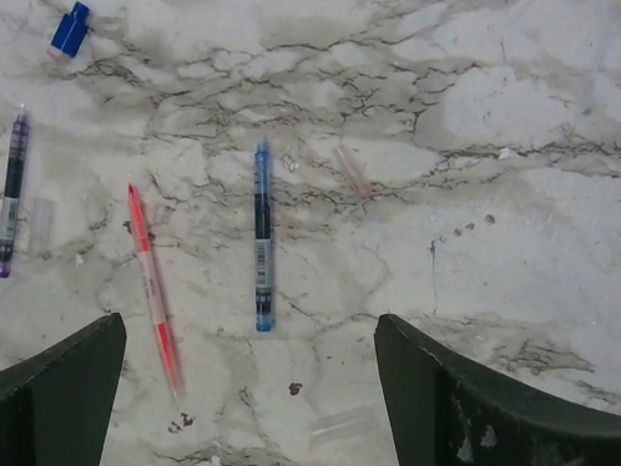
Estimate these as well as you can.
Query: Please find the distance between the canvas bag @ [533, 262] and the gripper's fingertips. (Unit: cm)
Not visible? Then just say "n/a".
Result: n/a
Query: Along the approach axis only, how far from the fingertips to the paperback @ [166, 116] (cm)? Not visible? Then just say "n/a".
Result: n/a
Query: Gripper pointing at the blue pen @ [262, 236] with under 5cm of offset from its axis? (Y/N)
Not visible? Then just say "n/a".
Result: N
